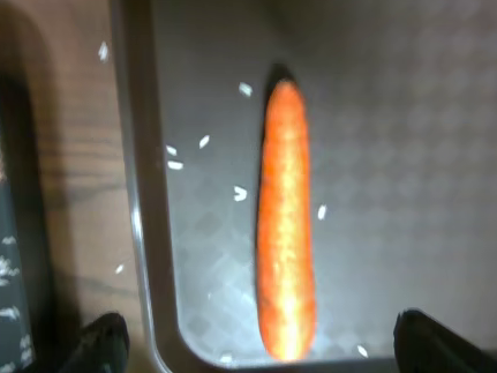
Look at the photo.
Does the carrot @ 286,303 lie closer than 4 cm to the tips of the claw? Return a boolean.
Answer:
false
